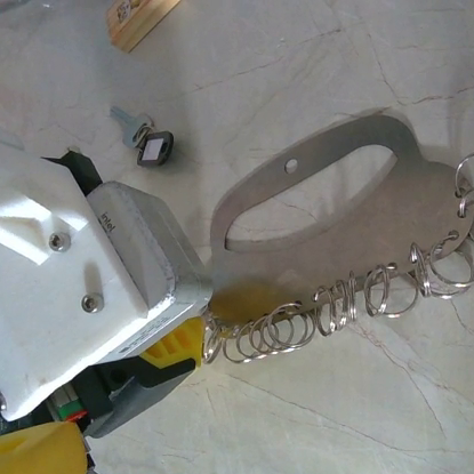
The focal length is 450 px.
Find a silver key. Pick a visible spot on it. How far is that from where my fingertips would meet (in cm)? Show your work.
Where the fingertips would meet: at (305, 445), depth: about 9.3 cm
Silver key: at (137, 126), depth: about 30.1 cm
Ahead = object depth - fingertip depth = 30.1 - 9.3 = 20.8 cm
Right of the fingertips: about -11.0 cm
Down from the fingertips: about -13.6 cm
Distance = sqrt(ahead^2 + right^2 + down^2) = sqrt(20.8^2 + (-11.0)^2 + (-13.6)^2) = 27.2 cm
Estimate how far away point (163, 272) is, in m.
0.119
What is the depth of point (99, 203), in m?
0.124
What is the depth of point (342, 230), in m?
0.211
